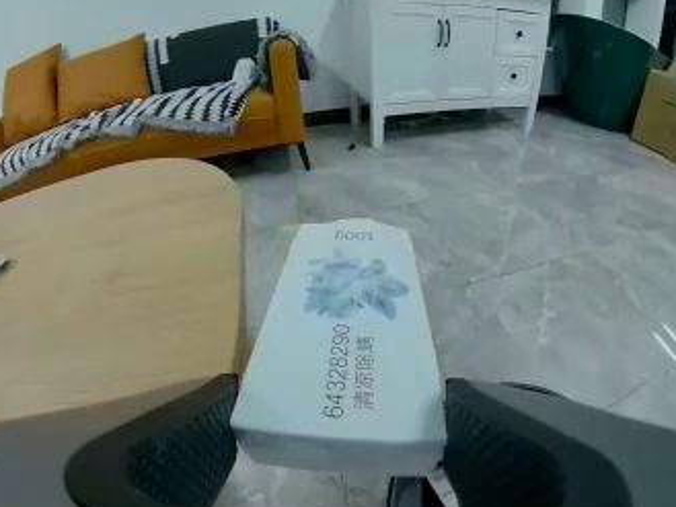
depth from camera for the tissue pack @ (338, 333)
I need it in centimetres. 10.4
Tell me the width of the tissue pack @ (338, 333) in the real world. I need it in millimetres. 60
